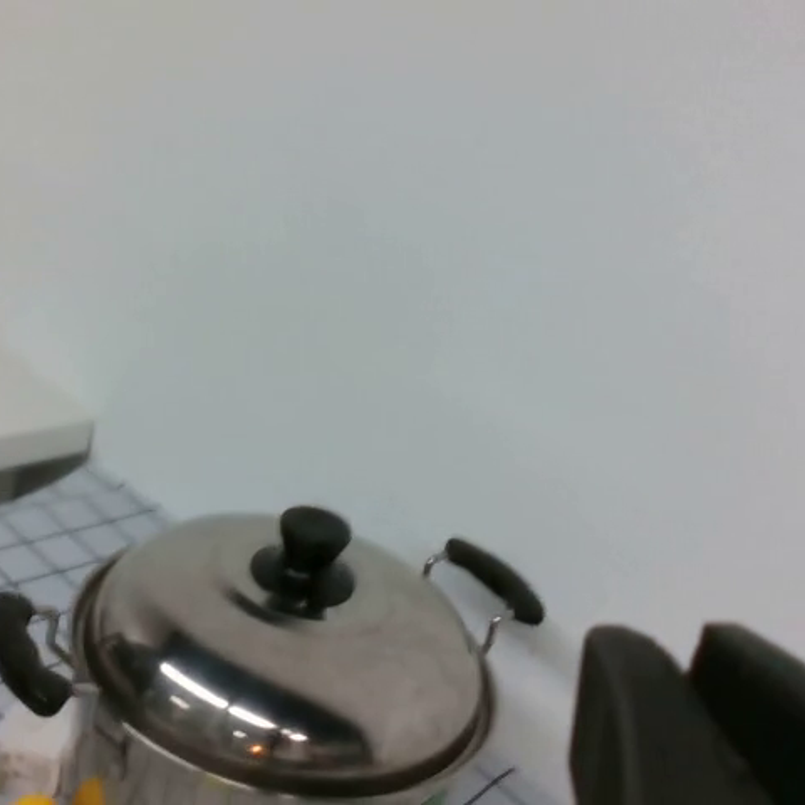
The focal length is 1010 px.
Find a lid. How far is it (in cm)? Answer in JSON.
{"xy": [267, 646], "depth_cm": 47.5}
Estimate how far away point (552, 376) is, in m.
0.622
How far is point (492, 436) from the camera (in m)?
0.661
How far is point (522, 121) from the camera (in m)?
0.605
